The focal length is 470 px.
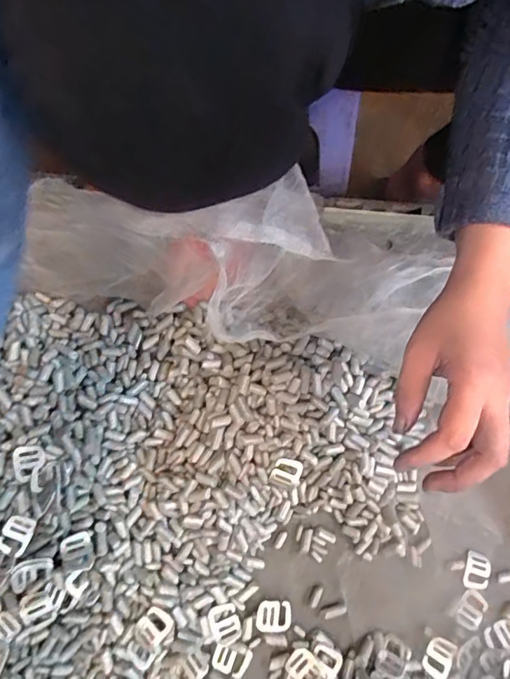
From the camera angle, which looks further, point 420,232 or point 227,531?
point 420,232

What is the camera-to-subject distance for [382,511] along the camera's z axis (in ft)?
1.48

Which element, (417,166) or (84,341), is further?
(417,166)

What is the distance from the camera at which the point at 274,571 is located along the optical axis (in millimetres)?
451

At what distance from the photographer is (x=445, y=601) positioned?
0.45m

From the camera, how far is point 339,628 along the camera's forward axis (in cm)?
43.6

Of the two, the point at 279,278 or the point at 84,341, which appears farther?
the point at 84,341

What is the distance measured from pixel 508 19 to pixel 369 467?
14.05 inches

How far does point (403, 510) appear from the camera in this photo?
18.39 inches

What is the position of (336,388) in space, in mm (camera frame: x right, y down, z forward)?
(77, 46, 441)

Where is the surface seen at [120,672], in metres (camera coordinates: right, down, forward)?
(-0.118, 0.292, 0.412)

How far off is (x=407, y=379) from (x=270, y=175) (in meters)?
0.16

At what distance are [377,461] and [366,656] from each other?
0.563 feet

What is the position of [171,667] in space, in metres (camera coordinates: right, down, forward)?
(-0.075, 0.292, 0.418)

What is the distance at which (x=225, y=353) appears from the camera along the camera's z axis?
1.500 ft

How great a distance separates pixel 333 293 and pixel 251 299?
0.08 metres

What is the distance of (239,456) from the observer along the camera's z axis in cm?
44.5

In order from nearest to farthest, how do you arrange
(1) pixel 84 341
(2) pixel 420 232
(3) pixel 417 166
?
1. (1) pixel 84 341
2. (2) pixel 420 232
3. (3) pixel 417 166

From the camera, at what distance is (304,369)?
17.01 inches

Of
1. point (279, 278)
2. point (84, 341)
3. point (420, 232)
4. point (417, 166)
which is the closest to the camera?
point (279, 278)

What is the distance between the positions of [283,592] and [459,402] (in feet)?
0.92

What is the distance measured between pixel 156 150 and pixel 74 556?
0.38 metres

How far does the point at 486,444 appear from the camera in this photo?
11.15 inches
